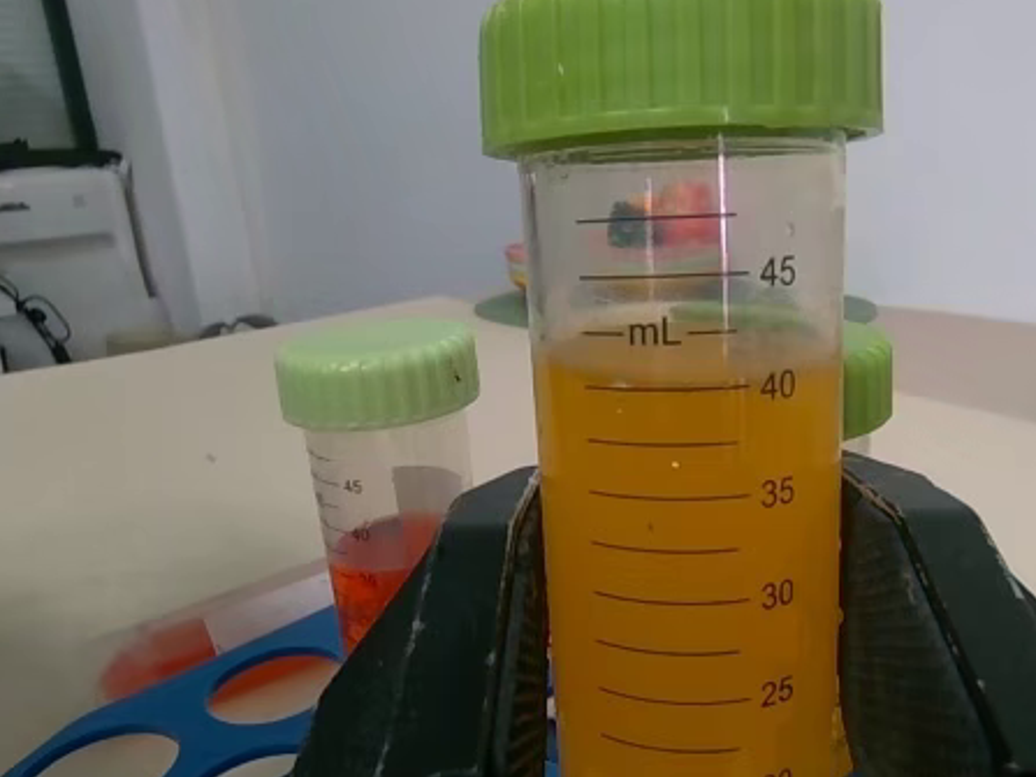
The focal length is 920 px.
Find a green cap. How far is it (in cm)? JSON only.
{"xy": [728, 40], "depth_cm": 6.9}
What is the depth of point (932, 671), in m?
0.064
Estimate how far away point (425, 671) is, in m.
0.063
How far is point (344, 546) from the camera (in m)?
0.171
